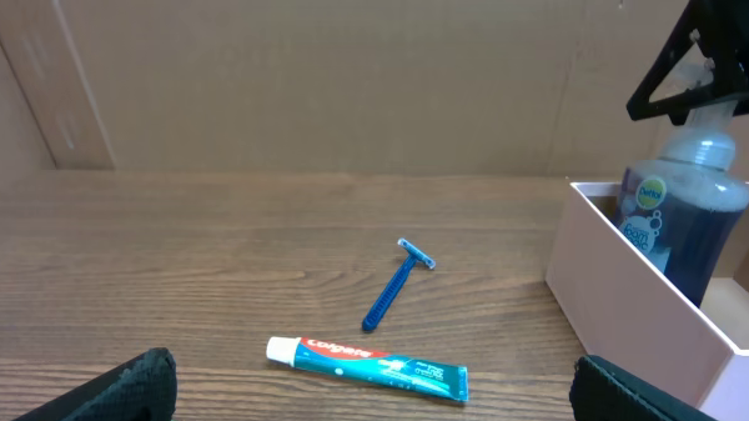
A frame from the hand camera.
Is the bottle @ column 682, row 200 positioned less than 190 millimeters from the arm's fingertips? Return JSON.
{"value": false}
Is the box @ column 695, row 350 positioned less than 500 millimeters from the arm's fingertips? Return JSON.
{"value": true}
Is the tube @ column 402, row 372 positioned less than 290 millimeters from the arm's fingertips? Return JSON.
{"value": true}
